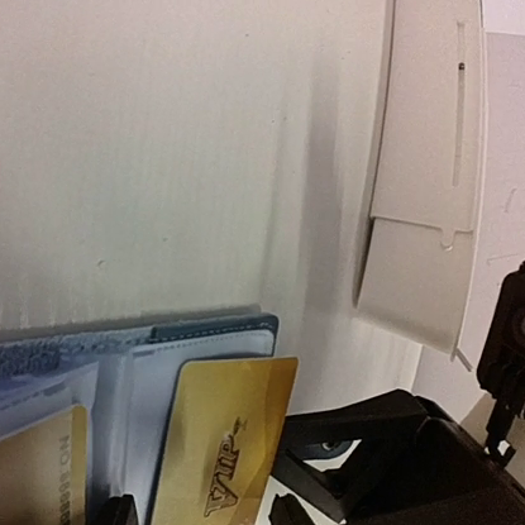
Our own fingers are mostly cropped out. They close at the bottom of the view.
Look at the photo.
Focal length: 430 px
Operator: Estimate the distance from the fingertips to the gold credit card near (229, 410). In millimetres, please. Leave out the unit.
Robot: 34
